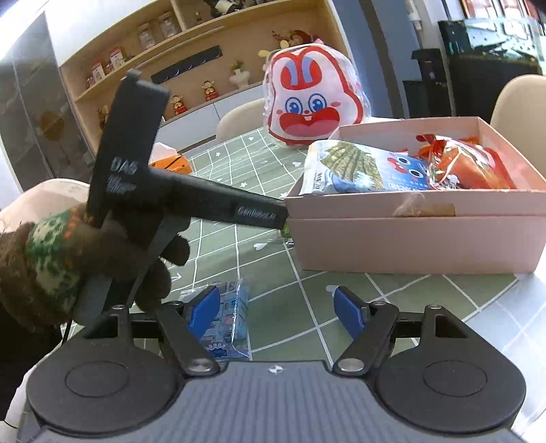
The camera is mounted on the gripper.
<question>Can you measure the point at <226, 214> to the blue snack packet at <227, 320>?
A) 8 cm
B) 12 cm
C) 18 cm
D) 5 cm</question>
<answer>A)</answer>
<question>Say whether the point at <226, 214> sits closer to the lens than the point at <167, 249> does.
A) Yes
B) No</question>
<answer>A)</answer>
<question>Tell me the distance from the viewpoint to the blue snack packet at <227, 320>.
A) 12 cm
B) 17 cm
C) 25 cm
D) 37 cm</question>
<answer>B)</answer>
<question>is the point at <390, 85> closer than 100 cm to the camera
A) No
B) Yes</question>
<answer>A)</answer>
<question>depth of the point at <76, 269>
A) 13 cm
B) 5 cm
C) 8 cm
D) 21 cm</question>
<answer>A)</answer>
<question>Need the farther of the point at <405, 197> and the point at <391, 431> from the camera.
A) the point at <405, 197>
B) the point at <391, 431></question>
<answer>A)</answer>
<question>i need the depth for the point at <182, 271>
A) 91 cm
B) 15 cm
C) 50 cm
D) 27 cm</question>
<answer>D)</answer>
